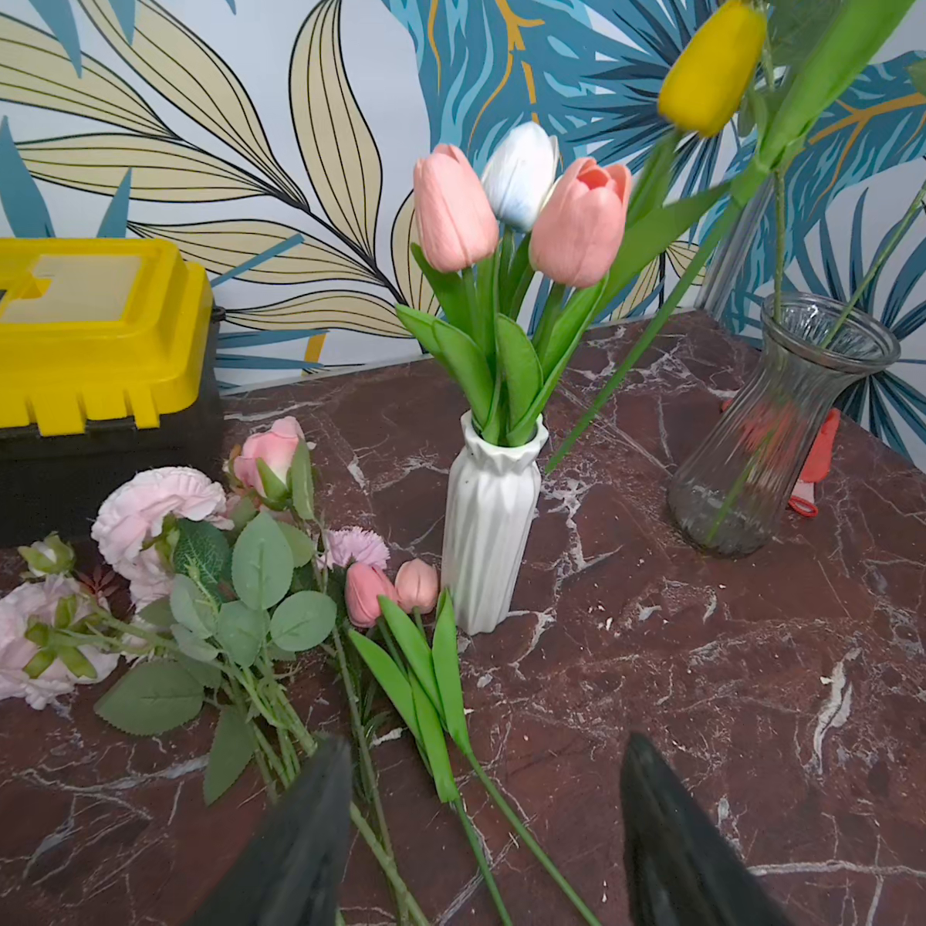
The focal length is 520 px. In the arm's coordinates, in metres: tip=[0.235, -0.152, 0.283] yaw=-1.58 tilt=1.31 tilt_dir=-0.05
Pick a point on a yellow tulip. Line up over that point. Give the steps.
Yellow tulip: at (711, 65)
Spot straight below the gripper: below the image
Offset right in the image: about 0.082 m
Offset up in the image: about 0.221 m
Image right, in the arm's axes = (cos(yaw), sin(yaw)) = (cos(-1.58), sin(-1.58)) = (-0.009, -1.000)
Image up, in the arm's axes = (-sin(yaw), cos(yaw)) = (1.000, -0.009)
Move = offset right * image right + offset up * image up = 0.082 * (-0.009, -1.000) + 0.221 * (1.000, -0.009) = (0.220, -0.084) m
Target = tip + move = (0.235, -0.152) + (0.220, -0.084) = (0.455, -0.236) m
Length of the move = sqrt(0.220^2 + (-0.084)^2) = 0.235 m
Lined up before the move (within 0.02 m)? 0.235 >= 0.02, so no
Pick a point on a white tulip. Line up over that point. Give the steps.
White tulip: at (520, 171)
Spot straight below the gripper: below the image
Offset right in the image: about 0.012 m
Offset up in the image: about 0.220 m
Image right, in the arm's axes = (cos(yaw), sin(yaw)) = (cos(-1.58), sin(-1.58)) = (-0.009, -1.000)
Image up, in the arm's axes = (-sin(yaw), cos(yaw)) = (1.000, -0.009)
Move = offset right * image right + offset up * image up = 0.012 * (-0.009, -1.000) + 0.220 * (1.000, -0.009) = (0.220, -0.014) m
Target = tip + move = (0.235, -0.152) + (0.220, -0.014) = (0.455, -0.166) m
Length of the move = sqrt(0.220^2 + (-0.014)^2) = 0.220 m
Lined up before the move (within 0.02 m)? 0.220 >= 0.02, so no
